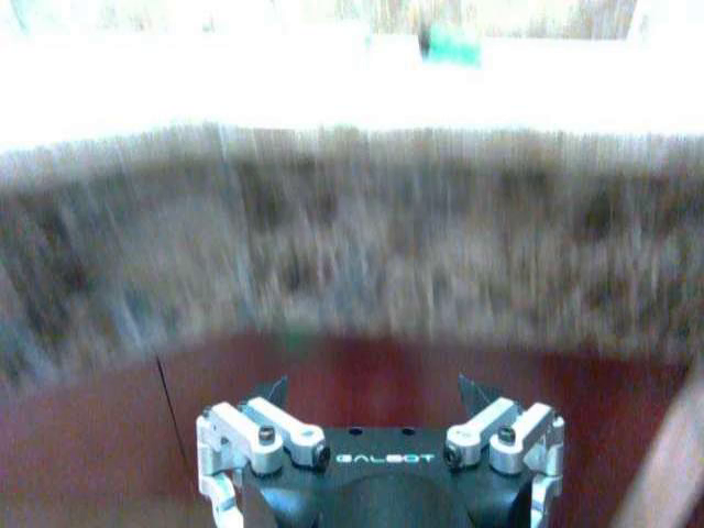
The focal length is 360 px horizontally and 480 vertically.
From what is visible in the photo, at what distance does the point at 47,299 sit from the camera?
1.073ft

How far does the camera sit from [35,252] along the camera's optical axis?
30.2 centimetres

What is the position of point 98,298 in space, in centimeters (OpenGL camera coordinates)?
(-25.0, -2.0, -34.7)

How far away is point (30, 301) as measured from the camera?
0.322m

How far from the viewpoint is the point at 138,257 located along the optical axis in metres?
0.343

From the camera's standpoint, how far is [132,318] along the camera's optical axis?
0.373 meters

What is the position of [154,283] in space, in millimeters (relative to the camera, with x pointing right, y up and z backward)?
(-203, -9, -361)

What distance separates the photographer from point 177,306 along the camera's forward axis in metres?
0.381

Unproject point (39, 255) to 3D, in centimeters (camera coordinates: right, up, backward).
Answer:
(-27.0, 1.0, -30.4)

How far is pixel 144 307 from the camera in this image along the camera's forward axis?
0.373m

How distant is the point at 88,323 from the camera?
1.173 ft

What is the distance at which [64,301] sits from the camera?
33.5cm
